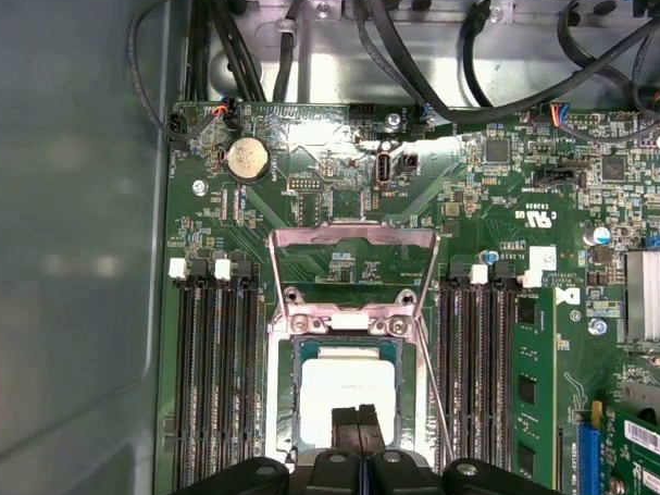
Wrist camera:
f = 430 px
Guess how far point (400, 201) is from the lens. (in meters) 0.212 m.
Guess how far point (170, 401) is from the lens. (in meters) 0.204 m.
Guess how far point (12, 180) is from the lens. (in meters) 0.112 m.
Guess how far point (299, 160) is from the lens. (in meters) 0.213 m.
